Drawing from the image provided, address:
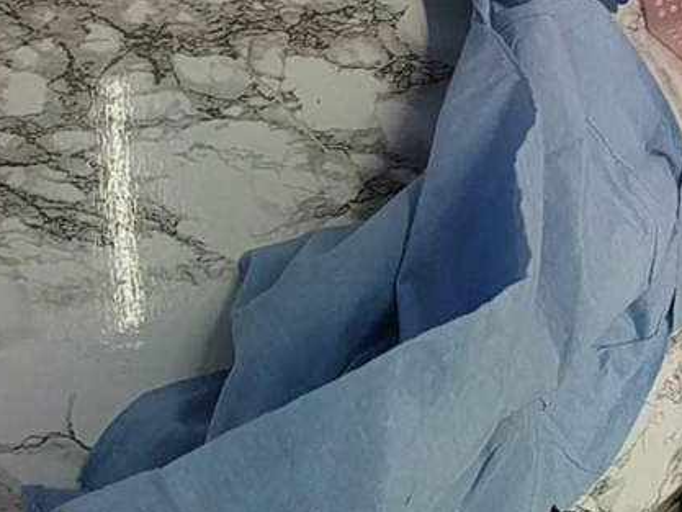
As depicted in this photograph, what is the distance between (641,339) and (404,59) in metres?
0.285

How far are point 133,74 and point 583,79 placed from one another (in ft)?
0.986

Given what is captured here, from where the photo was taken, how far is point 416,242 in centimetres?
23.0

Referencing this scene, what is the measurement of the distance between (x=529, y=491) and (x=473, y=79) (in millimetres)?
271

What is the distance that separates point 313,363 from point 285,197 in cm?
9.5

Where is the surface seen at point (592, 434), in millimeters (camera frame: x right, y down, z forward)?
(195, 135, 380)

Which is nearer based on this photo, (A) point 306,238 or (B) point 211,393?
(B) point 211,393

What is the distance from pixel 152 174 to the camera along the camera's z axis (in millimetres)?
234

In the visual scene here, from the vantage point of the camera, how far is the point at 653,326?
1.294 ft

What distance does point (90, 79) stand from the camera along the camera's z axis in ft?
0.725

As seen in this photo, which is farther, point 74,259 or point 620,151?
point 620,151

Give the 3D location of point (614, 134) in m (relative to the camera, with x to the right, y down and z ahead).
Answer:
(0.196, -0.087, 0.358)

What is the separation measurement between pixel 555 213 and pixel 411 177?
0.271ft

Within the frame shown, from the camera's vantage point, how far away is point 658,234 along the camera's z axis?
0.360 m

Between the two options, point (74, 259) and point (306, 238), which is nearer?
point (74, 259)

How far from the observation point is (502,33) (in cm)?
28.6

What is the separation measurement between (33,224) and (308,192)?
0.132m

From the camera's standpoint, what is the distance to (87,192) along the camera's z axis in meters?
0.218

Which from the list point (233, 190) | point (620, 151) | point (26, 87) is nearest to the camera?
point (26, 87)

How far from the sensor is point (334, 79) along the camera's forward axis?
28.7cm

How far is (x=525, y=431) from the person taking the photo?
1.126 feet

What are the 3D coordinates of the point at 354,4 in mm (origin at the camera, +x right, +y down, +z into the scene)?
(9, -146, 299)

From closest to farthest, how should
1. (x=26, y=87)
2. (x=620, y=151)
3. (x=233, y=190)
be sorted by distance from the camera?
(x=26, y=87)
(x=233, y=190)
(x=620, y=151)
